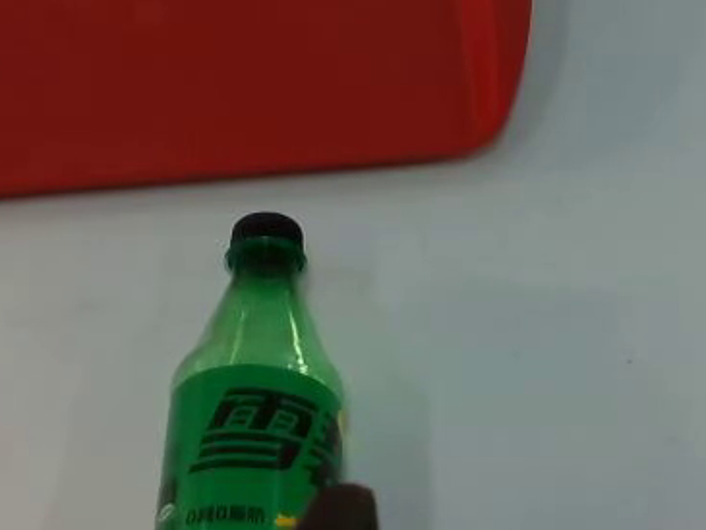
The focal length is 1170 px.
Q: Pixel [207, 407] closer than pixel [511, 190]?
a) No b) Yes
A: b)
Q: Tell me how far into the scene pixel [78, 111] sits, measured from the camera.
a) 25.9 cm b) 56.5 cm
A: b)
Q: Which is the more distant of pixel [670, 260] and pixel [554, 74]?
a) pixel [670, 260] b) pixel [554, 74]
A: b)
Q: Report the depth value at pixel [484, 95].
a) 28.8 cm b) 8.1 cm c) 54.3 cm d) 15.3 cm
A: c)
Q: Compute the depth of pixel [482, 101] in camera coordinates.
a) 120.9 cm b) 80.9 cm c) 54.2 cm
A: c)
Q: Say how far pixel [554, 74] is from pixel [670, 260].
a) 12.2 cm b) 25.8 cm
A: a)
